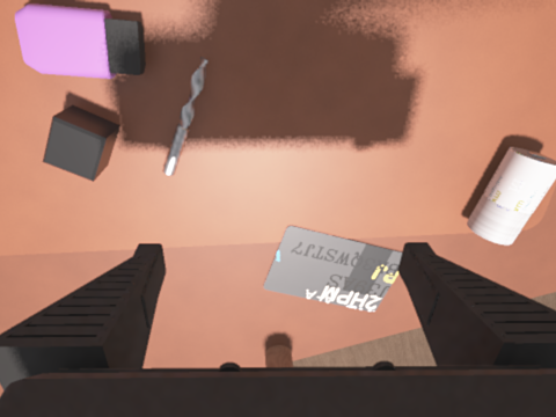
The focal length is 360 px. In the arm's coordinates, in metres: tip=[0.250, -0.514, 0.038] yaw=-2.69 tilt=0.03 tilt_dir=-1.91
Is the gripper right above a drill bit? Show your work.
Drill bit: at (184, 119)
Where the gripper would land: (269, 174)
Error right in the image ≈ -0.045 m
Error up in the image ≈ 0.034 m
Image right, in the arm's axes = (cos(yaw), sin(yaw)) = (cos(-2.69), sin(-2.69)) = (-0.900, -0.436)
Image up, in the arm's axes = (-sin(yaw), cos(yaw)) = (0.436, -0.900)
Move = error right × image right + error up × image up = -0.045 × (-0.900, -0.436) + 0.034 × (0.436, -0.900) = (0.055, -0.011) m
Goal = tip + move = (0.250, -0.514) + (0.055, -0.011) = (0.305, -0.525) m
Length of the move = √(0.055² + (-0.011)²) = 0.056 m
Lined up (within 0.02 m)? 0.056 ≥ 0.02, so no
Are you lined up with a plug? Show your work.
Plug: at (80, 42)
Where the gripper would land: (269, 174)
Error right in the image ≈ -0.087 m
Error up in the image ≈ 0.071 m
Image right, in the arm's axes = (cos(yaw), sin(yaw)) = (cos(-2.69), sin(-2.69)) = (-0.900, -0.436)
Image up, in the arm's axes = (-sin(yaw), cos(yaw)) = (0.436, -0.900)
Move = error right × image right + error up × image up = -0.087 × (-0.900, -0.436) + 0.071 × (0.436, -0.900) = (0.109, -0.026) m
Goal = tip + move = (0.250, -0.514) + (0.109, -0.026) = (0.359, -0.540) m
Length of the move = √(0.109² + (-0.026)²) = 0.112 m
Lined up (within 0.02 m)? 0.112 ≥ 0.02, so no
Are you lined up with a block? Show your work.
Block: at (80, 143)
Where the gripper would land: (269, 174)
Error right in the image ≈ -0.092 m
Error up in the image ≈ 0.028 m
Image right, in the arm's axes = (cos(yaw), sin(yaw)) = (cos(-2.69), sin(-2.69)) = (-0.900, -0.436)
Image up, in the arm's axes = (-sin(yaw), cos(yaw)) = (0.436, -0.900)
Move = error right × image right + error up × image up = -0.092 × (-0.900, -0.436) + 0.028 × (0.436, -0.900) = (0.095, 0.015) m
Goal = tip + move = (0.250, -0.514) + (0.095, 0.015) = (0.345, -0.499) m
Length of the move = √(0.095² + 0.015²) = 0.096 m
Lined up (within 0.02 m)? 0.096 ≥ 0.02, so no
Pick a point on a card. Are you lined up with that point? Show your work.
Card: at (333, 269)
Where the gripper would land: (269, 174)
Error right in the image ≈ 0.044 m
Error up in the image ≈ -0.069 m
Image right, in the arm's axes = (cos(yaw), sin(yaw)) = (cos(-2.69), sin(-2.69)) = (-0.900, -0.436)
Image up, in the arm's axes = (-sin(yaw), cos(yaw)) = (0.436, -0.900)
Move = error right × image right + error up × image up = 0.044 × (-0.900, -0.436) + (-0.069) × (0.436, -0.900) = (-0.070, 0.043) m
Goal = tip + move = (0.250, -0.514) + (-0.070, 0.043) = (0.180, -0.471) m
Length of the move = √((-0.070)² + 0.043²) = 0.082 m
Lined up (within 0.02 m)? 0.082 ≥ 0.02, so no
